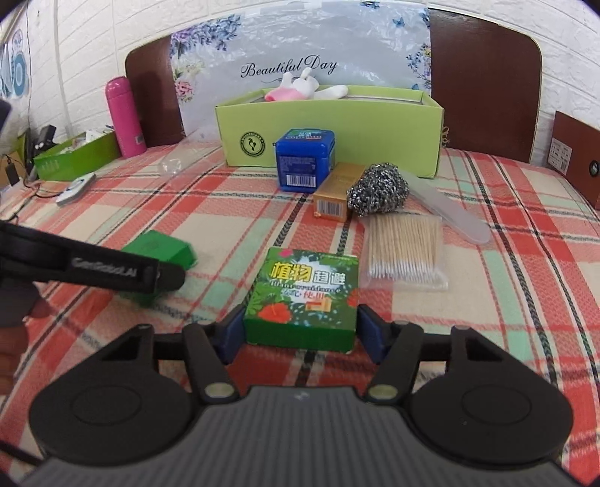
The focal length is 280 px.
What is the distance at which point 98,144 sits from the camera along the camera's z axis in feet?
1.57

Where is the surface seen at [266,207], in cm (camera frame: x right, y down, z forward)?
(-3.4, -3.4, 27.3)

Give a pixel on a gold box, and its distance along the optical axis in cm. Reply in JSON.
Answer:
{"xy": [333, 194], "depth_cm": 23.8}

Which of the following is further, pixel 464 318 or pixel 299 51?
pixel 299 51

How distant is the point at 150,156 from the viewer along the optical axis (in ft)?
1.57

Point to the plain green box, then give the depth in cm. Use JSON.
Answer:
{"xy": [165, 246], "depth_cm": 20.1}

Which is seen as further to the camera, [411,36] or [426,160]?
[411,36]

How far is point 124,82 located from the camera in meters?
0.44

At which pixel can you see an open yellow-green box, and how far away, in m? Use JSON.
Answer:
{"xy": [375, 123], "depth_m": 0.279}

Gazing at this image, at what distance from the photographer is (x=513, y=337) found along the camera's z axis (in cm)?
13.2

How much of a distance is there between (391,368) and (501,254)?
0.648 ft

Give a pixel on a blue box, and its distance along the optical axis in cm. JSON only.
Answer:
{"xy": [304, 161], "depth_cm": 26.8}

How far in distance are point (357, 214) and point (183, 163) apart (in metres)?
0.31

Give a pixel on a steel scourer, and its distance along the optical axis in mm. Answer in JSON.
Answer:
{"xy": [379, 189], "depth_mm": 223}

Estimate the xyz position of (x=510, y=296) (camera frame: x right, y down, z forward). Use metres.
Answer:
(0.153, 0.040, 0.158)

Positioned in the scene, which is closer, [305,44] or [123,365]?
[123,365]

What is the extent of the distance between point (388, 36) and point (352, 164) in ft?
0.83

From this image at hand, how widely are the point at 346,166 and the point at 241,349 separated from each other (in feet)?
0.70

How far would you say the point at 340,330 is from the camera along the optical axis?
0.12 meters

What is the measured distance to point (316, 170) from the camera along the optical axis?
27.0 cm

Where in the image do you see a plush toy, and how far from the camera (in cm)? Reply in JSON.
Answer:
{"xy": [300, 88], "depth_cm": 34.3}

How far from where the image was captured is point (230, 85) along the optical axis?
447 millimetres

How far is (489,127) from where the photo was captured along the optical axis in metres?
0.36
